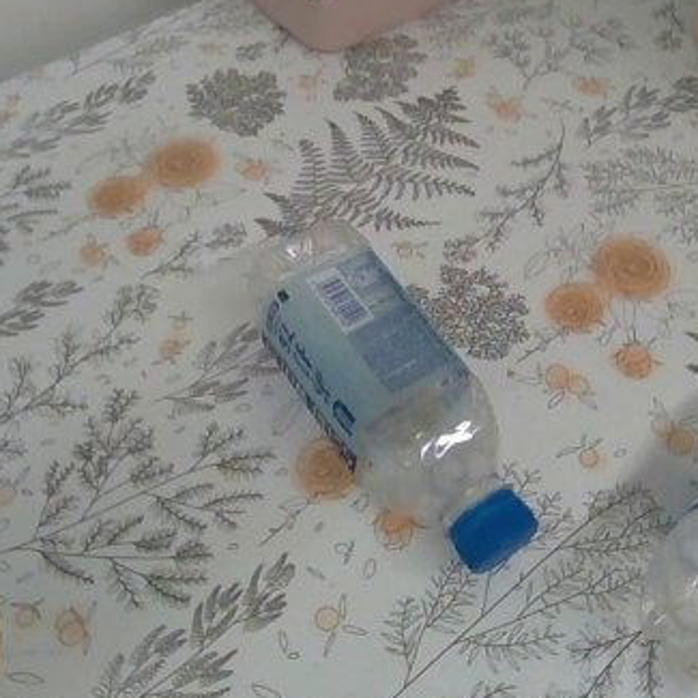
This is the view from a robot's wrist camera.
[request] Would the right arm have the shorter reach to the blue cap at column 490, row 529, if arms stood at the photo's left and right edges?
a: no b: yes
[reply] b
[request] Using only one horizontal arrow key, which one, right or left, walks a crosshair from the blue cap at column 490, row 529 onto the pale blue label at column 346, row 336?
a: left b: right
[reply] a
